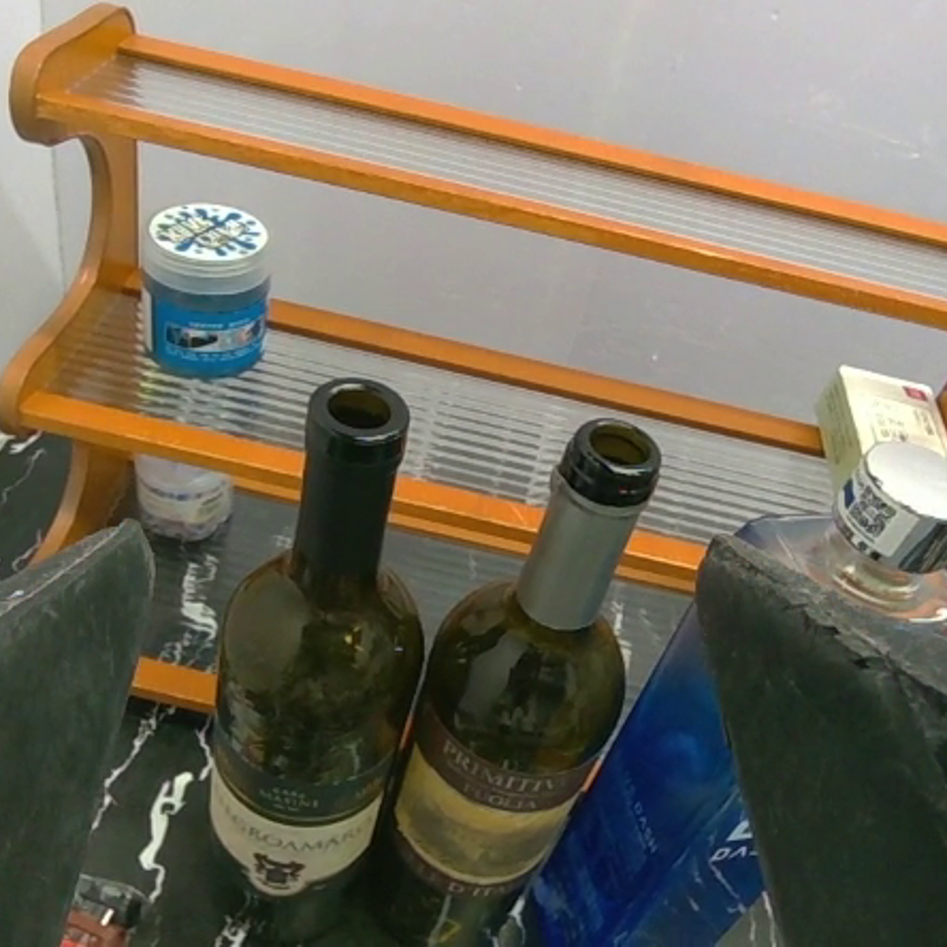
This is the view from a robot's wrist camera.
Operator: Is the blue bottle at (651,873) the wrong answer to 'which is more to the right in this image, the blue bottle at (651,873) or the dark bottle at (318,638)?'
[a] no
[b] yes
Robot: a
Operator: For someone standing behind the camera and looking the same way, is the rack at (111,88) to their right or left?
[a] right
[b] left
Robot: b
Operator: If a scanner swept across the photo starting from its left edge, which would it reach first, the dark bottle at (318,638) or the blue bottle at (651,873)?
[a] the blue bottle
[b] the dark bottle
Robot: b
Operator: Is a left pan the correct fix for the small box at (877,408) being off-centre?
[a] yes
[b] no
Robot: b
